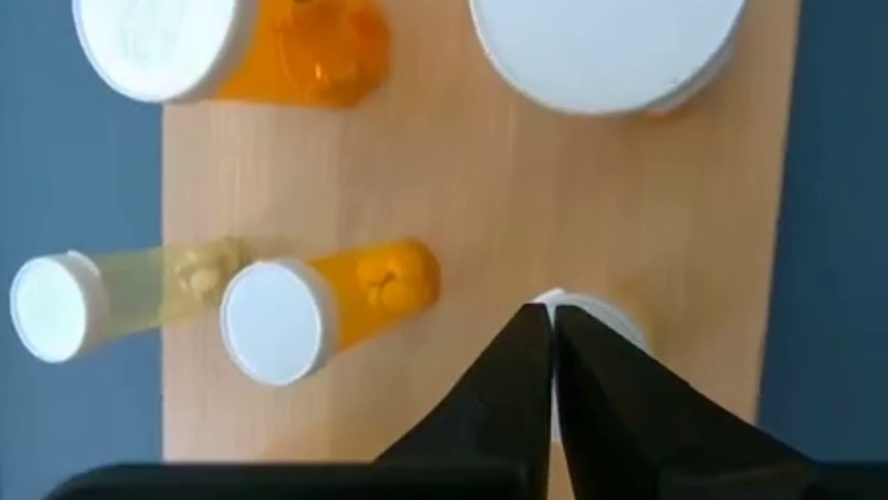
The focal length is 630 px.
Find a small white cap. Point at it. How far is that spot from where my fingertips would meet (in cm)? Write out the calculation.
Where the fingertips would meet: at (555, 332), depth ≈ 11.0 cm
Small white cap: at (59, 302), depth ≈ 15.5 cm
Forward = object depth - fingertip depth = 15.5 - 11.0 = 4.5 cm
Right of the fingertips ≈ -11.9 cm
Down from the fingertips ≈ 0.1 cm
Distance = √(forward² + right² + down²) = √(4.5² + (-11.9)² + 0.1²) = 12.7 cm
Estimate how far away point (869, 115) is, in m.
0.20
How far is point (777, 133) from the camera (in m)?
0.17
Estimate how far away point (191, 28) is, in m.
0.13
